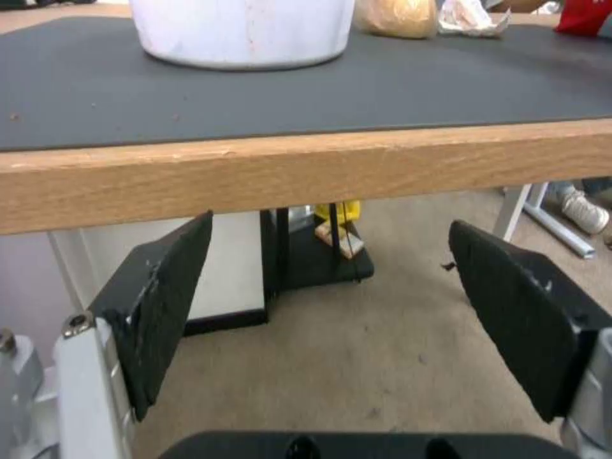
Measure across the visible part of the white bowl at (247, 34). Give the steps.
True size ≈ 16.7 cm
Opposite edges: (138, 34), (348, 34)
Size in pixels = 348 - 138 = 210 px
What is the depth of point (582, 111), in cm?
18.7
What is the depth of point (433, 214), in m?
1.630
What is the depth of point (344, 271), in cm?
122.9
